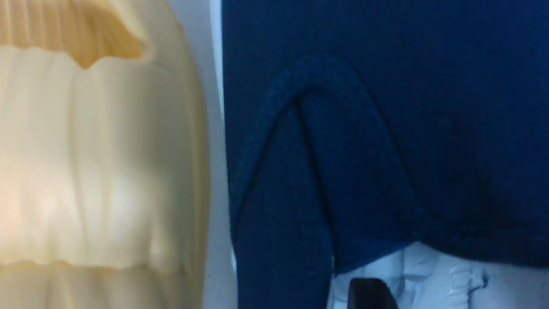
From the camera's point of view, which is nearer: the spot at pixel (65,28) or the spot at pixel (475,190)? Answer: spot at pixel (475,190)
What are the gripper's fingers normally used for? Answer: Grasping and holding objects
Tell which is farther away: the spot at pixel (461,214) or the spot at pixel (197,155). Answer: spot at pixel (197,155)
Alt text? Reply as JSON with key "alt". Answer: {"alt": "Close-up of dark blue fabric with a curved, stitched edge beside a glossy cream-coloured ridged object"}
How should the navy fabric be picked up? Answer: Pinch a folded edge gently
